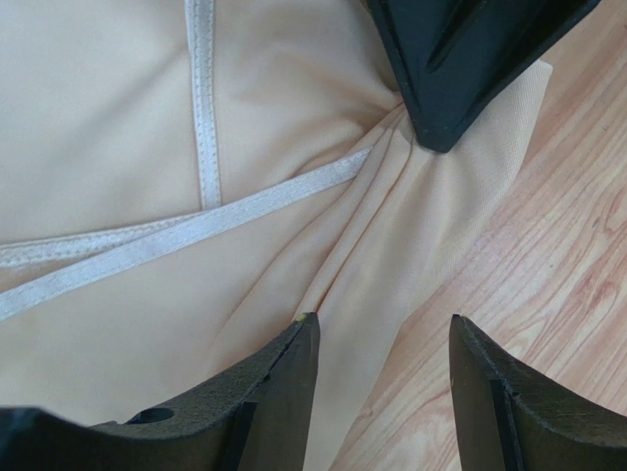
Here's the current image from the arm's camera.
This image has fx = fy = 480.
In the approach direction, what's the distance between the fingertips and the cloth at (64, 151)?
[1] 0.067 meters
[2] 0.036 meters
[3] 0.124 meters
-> [1] 0.067 meters
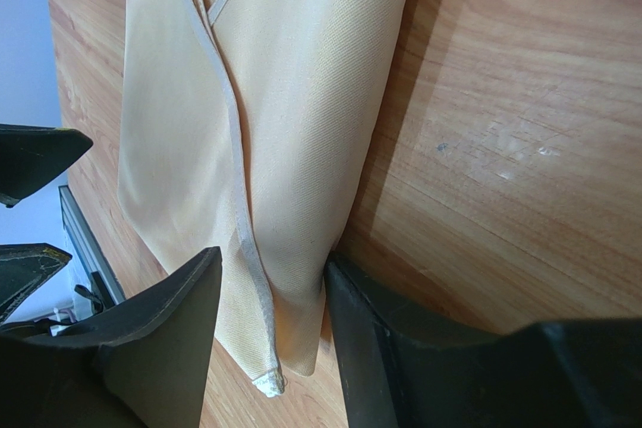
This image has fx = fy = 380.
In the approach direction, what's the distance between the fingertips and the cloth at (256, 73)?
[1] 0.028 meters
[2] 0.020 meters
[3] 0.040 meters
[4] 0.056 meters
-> [4] 0.056 meters
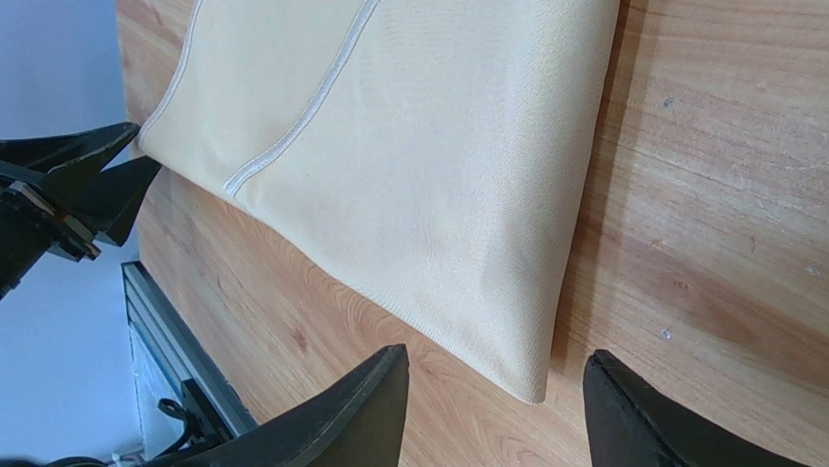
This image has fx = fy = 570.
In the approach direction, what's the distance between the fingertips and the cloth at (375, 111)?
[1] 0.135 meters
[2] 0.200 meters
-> [1] 0.135 meters
